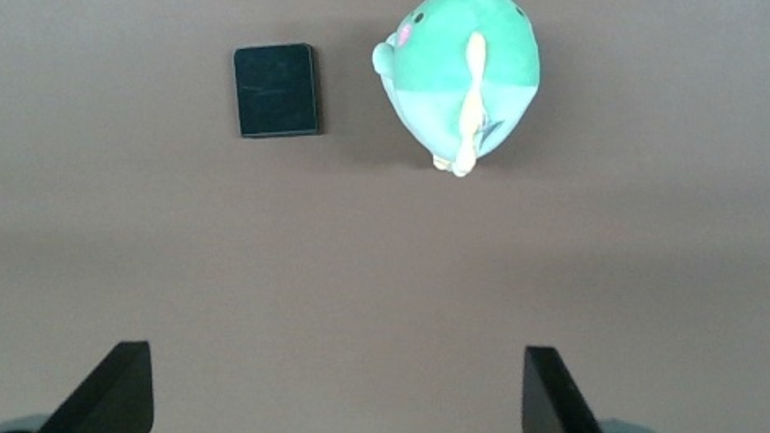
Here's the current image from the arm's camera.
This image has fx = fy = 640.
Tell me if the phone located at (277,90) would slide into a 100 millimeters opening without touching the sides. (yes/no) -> Yes
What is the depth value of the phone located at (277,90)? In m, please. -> 0.580 meters
